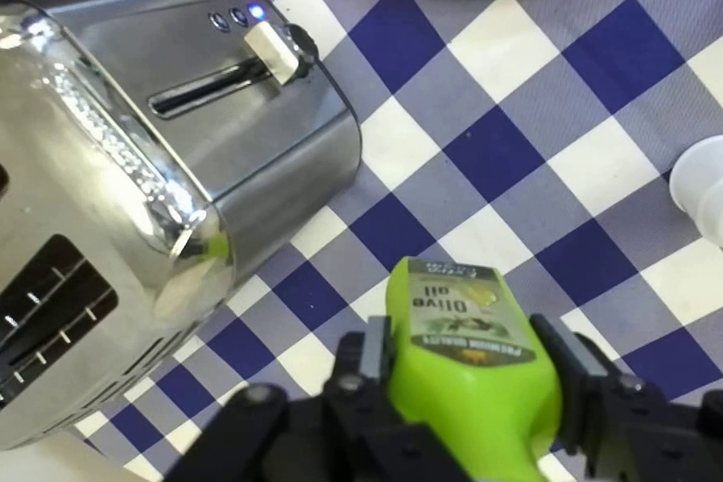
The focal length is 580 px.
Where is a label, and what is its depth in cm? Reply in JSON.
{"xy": [465, 320], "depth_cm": 16.2}
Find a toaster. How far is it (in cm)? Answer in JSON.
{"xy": [112, 144], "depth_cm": 20.9}
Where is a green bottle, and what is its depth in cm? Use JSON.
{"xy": [475, 378], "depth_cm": 13.7}
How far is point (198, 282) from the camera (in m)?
0.227
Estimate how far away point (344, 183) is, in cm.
35.0
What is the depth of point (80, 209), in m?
0.211
